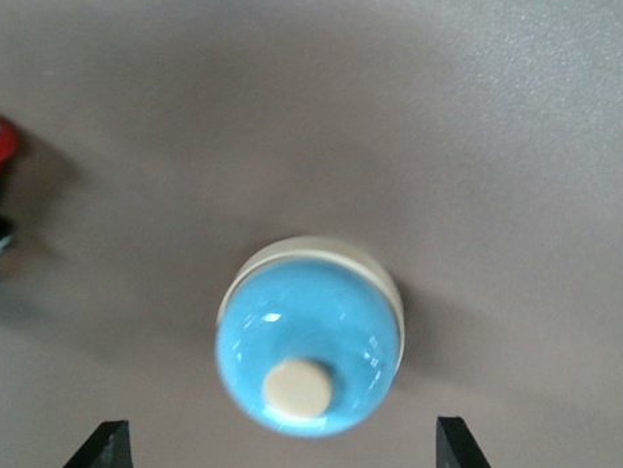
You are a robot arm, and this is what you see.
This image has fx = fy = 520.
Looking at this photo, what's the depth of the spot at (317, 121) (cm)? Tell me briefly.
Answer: Looks like 16.1 centimetres.
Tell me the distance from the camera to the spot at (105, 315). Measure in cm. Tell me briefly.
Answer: Close to 19.4 centimetres.
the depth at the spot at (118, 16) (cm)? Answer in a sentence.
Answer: I'd say 15.8 centimetres.
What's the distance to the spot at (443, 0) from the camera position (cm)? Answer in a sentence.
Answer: It's 14.6 centimetres away.
